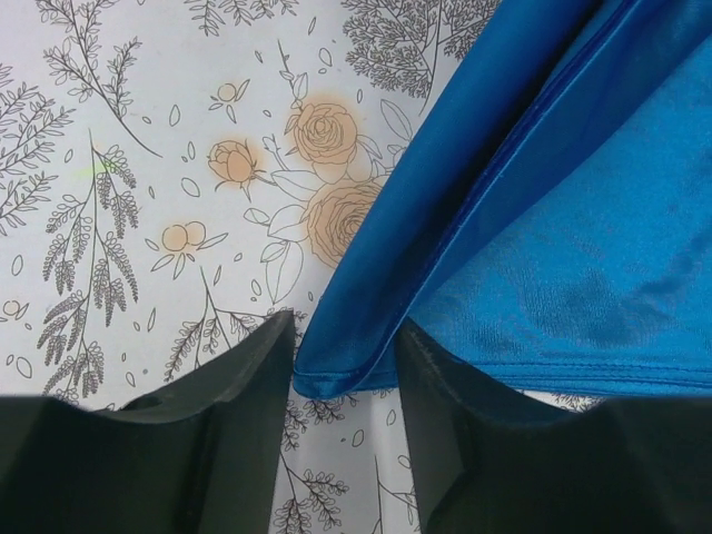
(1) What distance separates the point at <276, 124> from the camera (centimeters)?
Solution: 18.0 cm
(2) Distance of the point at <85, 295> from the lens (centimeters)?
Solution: 16.9 cm
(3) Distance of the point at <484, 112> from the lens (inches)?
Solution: 4.1 in
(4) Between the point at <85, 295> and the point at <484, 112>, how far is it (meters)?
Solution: 0.157 m
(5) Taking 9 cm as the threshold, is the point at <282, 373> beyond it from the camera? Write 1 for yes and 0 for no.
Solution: 1
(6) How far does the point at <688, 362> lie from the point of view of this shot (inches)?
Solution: 7.1 in
